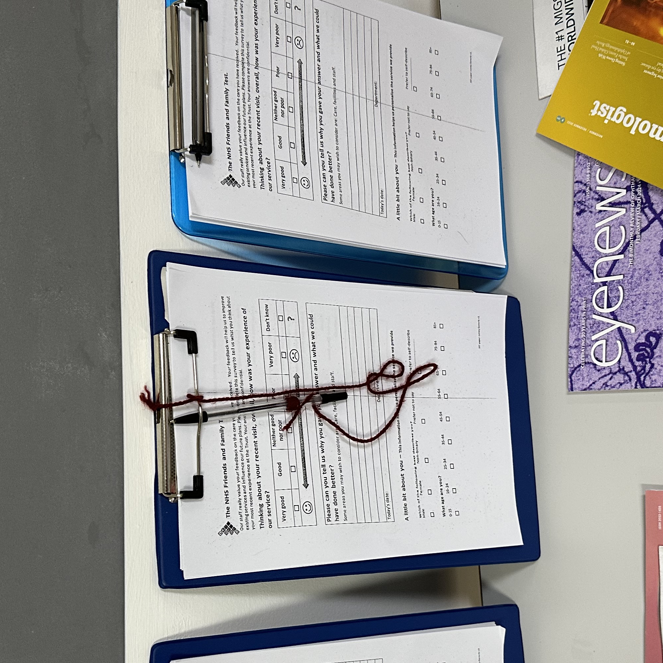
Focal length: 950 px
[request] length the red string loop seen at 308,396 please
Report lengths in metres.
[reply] 0.212 metres.
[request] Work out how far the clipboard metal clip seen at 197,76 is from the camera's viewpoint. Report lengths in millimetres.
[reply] 630 millimetres.
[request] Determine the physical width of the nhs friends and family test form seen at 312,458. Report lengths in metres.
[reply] 0.198 metres.
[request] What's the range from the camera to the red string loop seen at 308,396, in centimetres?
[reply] 64.5 centimetres.
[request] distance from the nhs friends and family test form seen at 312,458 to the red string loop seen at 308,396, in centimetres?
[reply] 4.3 centimetres.
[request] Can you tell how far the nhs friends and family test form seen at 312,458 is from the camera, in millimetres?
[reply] 646 millimetres.
